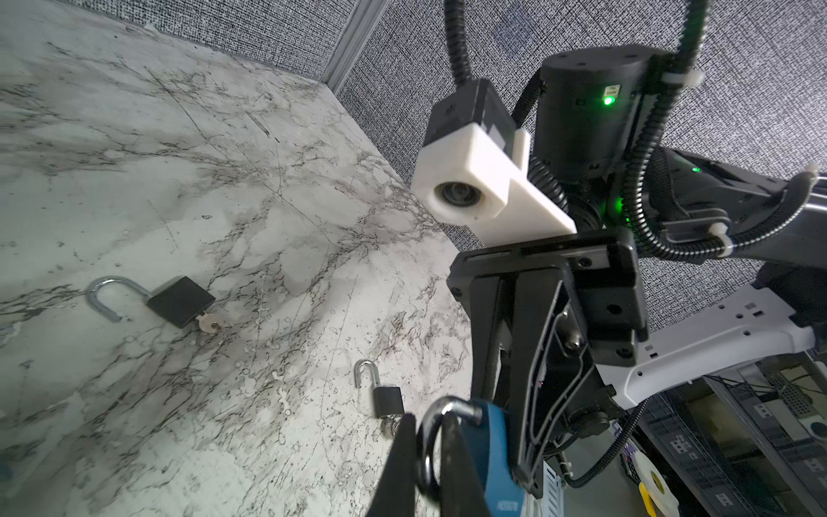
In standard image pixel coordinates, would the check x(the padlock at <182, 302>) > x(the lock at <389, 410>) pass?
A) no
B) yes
A
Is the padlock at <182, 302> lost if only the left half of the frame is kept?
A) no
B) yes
A
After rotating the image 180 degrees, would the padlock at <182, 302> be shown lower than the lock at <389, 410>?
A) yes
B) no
A
